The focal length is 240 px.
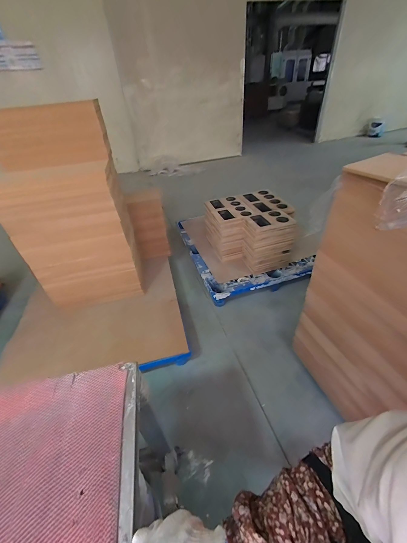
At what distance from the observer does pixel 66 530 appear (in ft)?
1.149

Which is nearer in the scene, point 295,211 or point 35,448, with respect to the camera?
point 35,448

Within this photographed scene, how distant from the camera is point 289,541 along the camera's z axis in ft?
0.883

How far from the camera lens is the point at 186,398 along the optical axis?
114.5 centimetres

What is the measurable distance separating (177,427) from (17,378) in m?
0.827

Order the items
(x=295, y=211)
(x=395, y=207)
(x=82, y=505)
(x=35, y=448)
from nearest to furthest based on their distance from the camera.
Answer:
1. (x=82, y=505)
2. (x=35, y=448)
3. (x=395, y=207)
4. (x=295, y=211)

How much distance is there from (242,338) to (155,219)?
37.54 inches

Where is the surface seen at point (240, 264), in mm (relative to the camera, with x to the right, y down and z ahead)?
(256, -45, 1629)

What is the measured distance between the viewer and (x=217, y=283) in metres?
1.578

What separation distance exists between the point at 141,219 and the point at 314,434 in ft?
4.789

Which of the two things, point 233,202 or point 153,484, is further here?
point 233,202

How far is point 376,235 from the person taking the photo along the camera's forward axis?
629 mm

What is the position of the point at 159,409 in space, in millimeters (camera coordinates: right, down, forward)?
(-209, 648, 1112)

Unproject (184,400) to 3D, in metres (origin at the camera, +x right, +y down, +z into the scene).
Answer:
(-0.093, 0.620, 1.139)

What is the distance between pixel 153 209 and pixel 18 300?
45.86 inches

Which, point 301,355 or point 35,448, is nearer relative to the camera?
point 35,448

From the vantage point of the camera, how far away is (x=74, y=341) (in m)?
1.296

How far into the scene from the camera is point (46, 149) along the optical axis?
100.7 centimetres

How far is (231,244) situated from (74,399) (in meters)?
1.287

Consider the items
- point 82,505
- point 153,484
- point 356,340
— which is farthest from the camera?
point 153,484

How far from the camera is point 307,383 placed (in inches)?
43.29

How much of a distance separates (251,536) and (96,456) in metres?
0.287

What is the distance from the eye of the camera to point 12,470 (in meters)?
0.410
